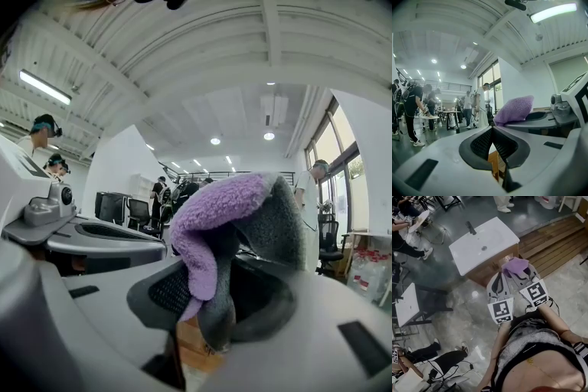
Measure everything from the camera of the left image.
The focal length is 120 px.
Q1. How much distance separates the camera from pixel 226,112 (feet)?
A1. About 12.4 feet

Q2. Guess how far pixel 201,289 is from the lens. Measure in feet.
A2. About 0.2 feet

Q3. Please determine whether pixel 192,145 is closer to the camera than pixel 197,121. Answer yes or no.
A3. No

Q4. Could you estimate how far pixel 166,160 is from the camera (feet)?
A4. About 19.9 feet

